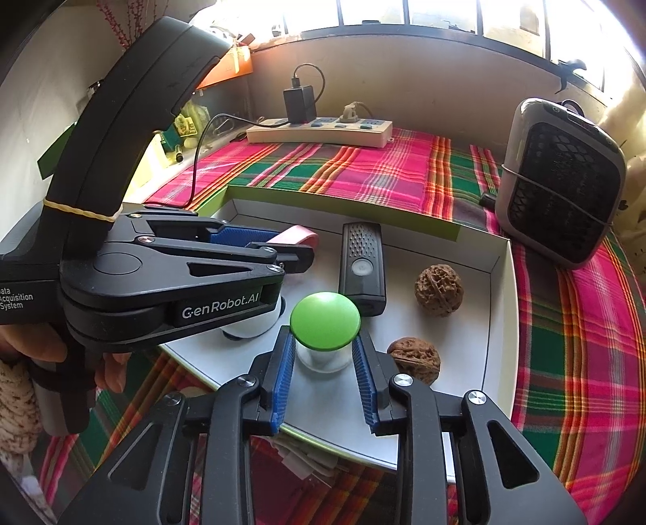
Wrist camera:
> On screen, is the larger walnut at (416,358) positioned down or up compared with the power strip at (366,132)?
Down.
> Imagine the robot picked up the larger walnut at (416,358) and placed it at the power strip at (366,132). Would it have moved the object closer to the camera or farther from the camera?
Farther.
> Would a 1.2 cm gap between the fingers be too small for the black remote at (362,279)? (Y/N)
Y.
> If the black remote at (362,279) were slid to the larger walnut at (416,358), which way would it move in the image, down or up?
Down.
> Which way does the power strip at (366,132) need to move relative to the camera to reach the black remote at (362,279), farther or closer?
Closer.
